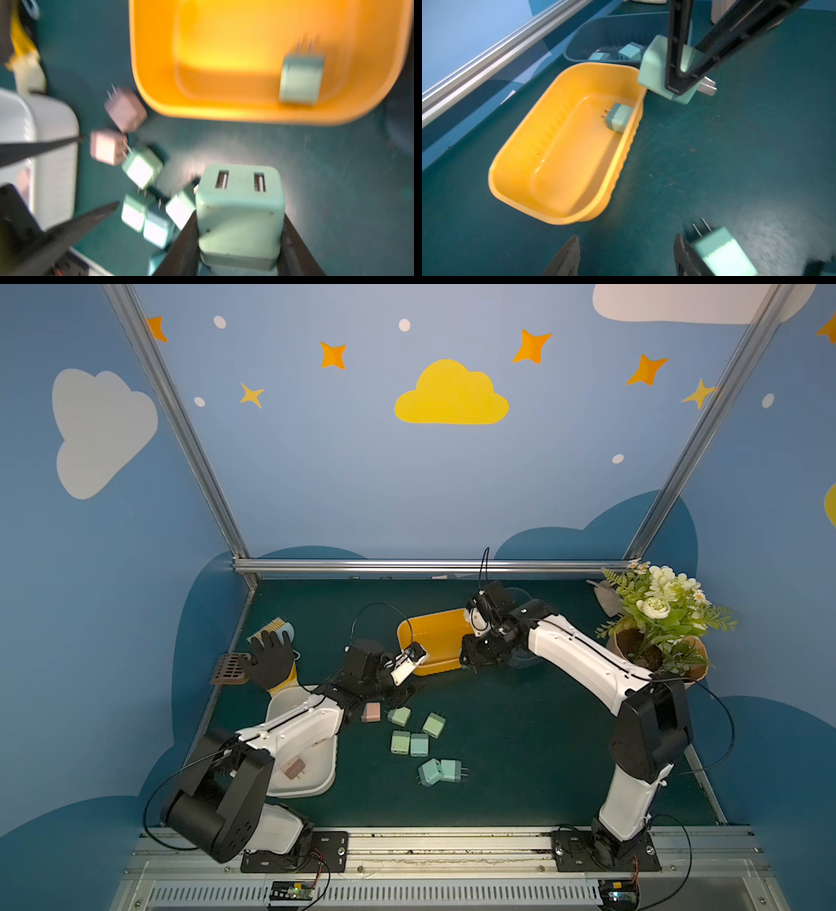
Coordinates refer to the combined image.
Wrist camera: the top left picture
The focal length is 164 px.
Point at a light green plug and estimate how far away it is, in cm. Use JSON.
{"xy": [240, 211], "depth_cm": 7.3}
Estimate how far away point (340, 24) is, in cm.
18.0
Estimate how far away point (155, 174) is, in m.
0.249
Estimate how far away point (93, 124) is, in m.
0.291
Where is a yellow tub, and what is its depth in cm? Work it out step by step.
Location: (226, 116)
Opposite edges: (131, 58), (405, 58)
Apparent size = 405 − 131 = 274 px
Real size ≈ 24.9 cm
Distance = focal length × real size / apparent size = 164 × 24.9 / 274 = 14.9 cm
